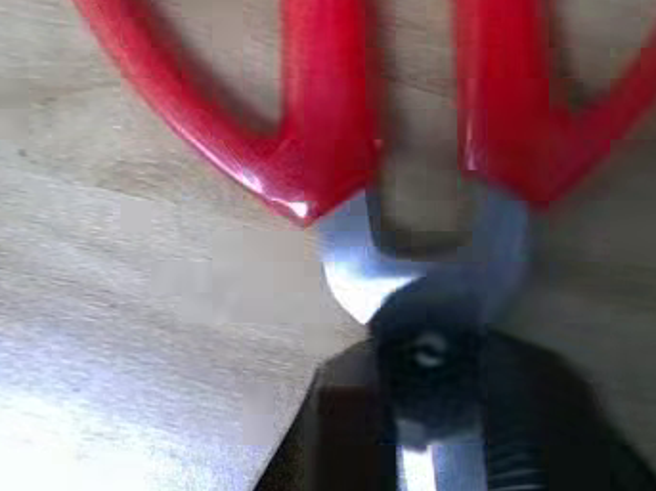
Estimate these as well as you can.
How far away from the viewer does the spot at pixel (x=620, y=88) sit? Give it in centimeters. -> 9.8 cm
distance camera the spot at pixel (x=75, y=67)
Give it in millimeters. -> 99 mm
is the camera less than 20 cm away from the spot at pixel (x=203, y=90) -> yes
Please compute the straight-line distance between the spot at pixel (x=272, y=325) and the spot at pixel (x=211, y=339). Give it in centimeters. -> 0.9 cm
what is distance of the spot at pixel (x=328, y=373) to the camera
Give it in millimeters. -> 90 mm
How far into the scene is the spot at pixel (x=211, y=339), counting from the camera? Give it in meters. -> 0.102 m
